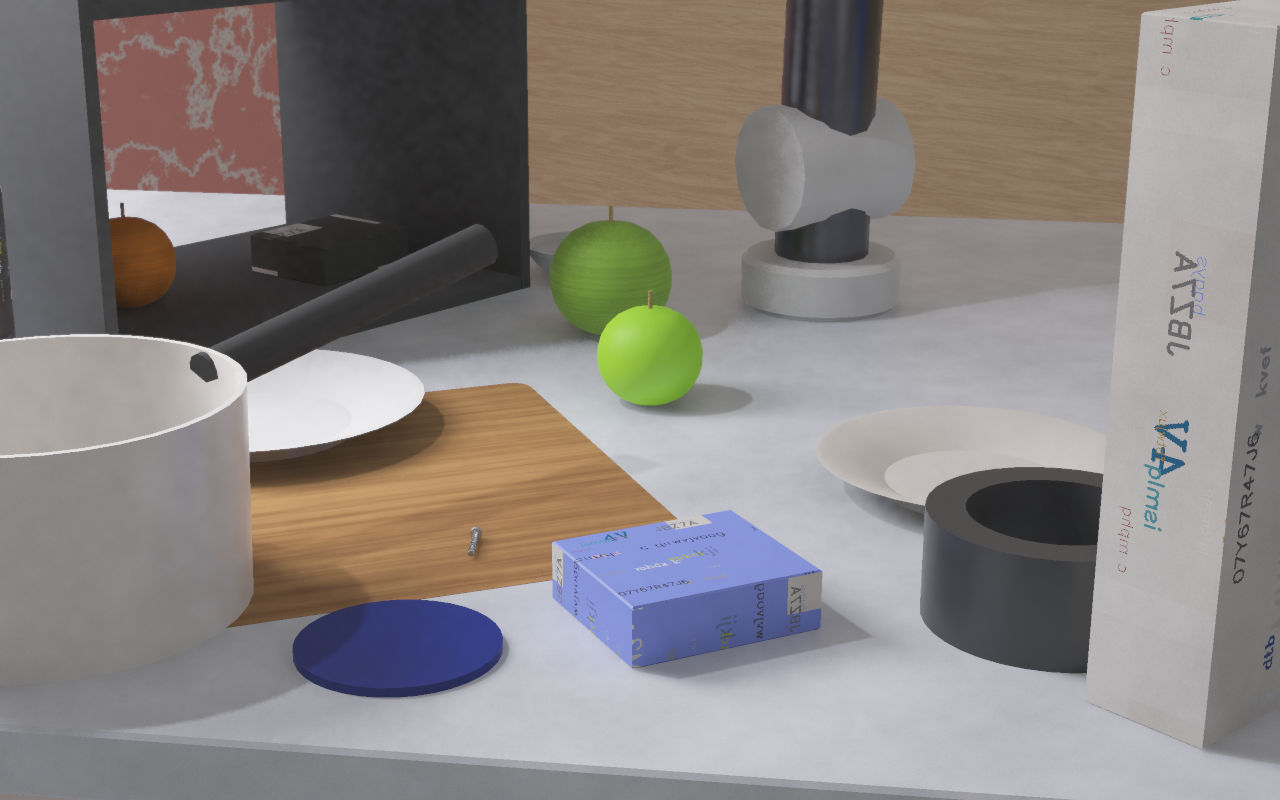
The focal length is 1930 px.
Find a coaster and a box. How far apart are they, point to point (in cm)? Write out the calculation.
Coaster: pixel (397, 648), depth ≈ 77.9 cm
Box: pixel (328, 249), depth ≈ 131.0 cm
Difference in the image plane ≈ 23.2 cm
Depth difference = 131.0 - 77.9 = 53.1 cm
Straight-line distance = sqrt(difference in the image plane^2 + depth difference^2) = sqrt(23.2^2 + 53.1^2) = 57.9 cm
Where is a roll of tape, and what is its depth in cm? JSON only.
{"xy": [1012, 577], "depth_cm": 76.4}
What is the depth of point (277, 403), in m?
1.083
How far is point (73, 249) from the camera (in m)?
1.093
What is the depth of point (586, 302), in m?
1.199
